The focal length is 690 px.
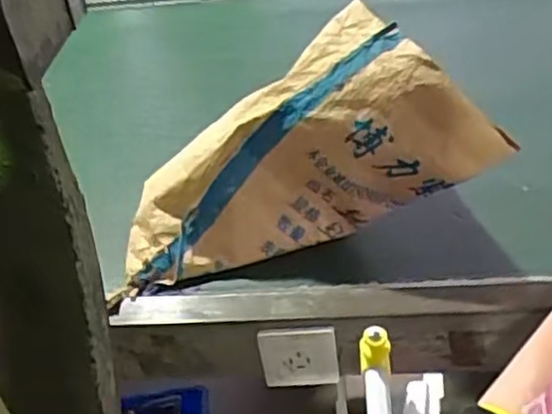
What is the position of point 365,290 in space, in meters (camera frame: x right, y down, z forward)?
(0.106, 0.098, 0.812)

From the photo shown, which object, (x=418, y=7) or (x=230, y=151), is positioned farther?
(x=418, y=7)

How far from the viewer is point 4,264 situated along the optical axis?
0.206m

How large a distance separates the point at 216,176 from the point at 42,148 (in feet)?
2.205

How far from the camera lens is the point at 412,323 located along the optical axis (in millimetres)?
774

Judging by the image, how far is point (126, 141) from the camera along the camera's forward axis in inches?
49.26

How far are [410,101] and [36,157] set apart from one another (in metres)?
0.616

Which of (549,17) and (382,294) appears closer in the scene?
(382,294)

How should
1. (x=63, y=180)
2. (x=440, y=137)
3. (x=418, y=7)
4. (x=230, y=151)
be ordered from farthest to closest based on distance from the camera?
(x=418, y=7)
(x=230, y=151)
(x=440, y=137)
(x=63, y=180)

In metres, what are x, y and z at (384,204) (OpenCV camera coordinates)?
(0.137, -0.004, 0.871)

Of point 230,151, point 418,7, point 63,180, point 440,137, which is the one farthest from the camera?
point 418,7

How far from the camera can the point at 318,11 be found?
5.635 ft

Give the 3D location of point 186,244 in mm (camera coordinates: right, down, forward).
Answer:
(-113, 47, 865)

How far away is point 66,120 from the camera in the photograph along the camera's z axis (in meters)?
1.208

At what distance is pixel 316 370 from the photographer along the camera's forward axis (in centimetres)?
81.8

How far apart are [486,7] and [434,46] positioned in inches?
5.45

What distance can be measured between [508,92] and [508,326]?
3.083 ft

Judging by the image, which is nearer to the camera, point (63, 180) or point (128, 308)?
point (63, 180)

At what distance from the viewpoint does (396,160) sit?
2.582ft

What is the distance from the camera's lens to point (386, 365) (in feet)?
1.590

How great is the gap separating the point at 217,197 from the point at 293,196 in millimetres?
94

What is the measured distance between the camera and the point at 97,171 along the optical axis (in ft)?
3.923

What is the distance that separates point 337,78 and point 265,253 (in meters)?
0.238
